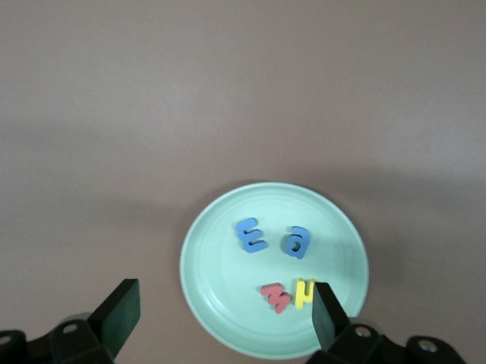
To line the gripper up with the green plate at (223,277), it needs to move 1.6 cm to the left.
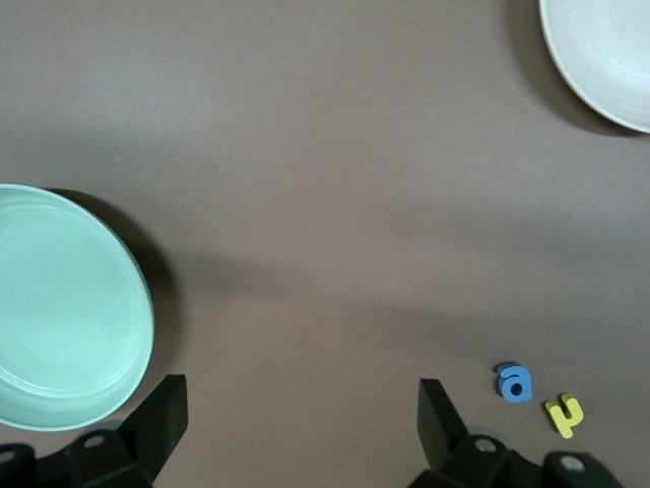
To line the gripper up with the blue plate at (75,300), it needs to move 19.6 cm to the left.
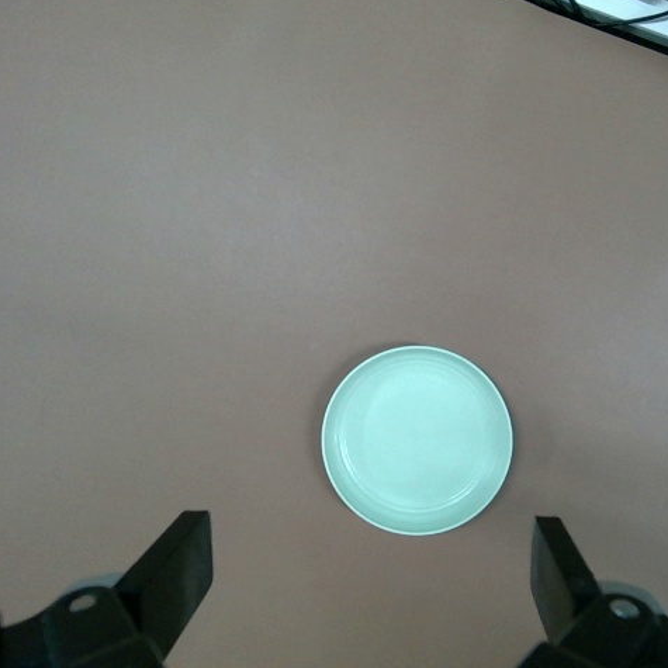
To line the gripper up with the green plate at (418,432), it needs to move 2.1 cm to the right.
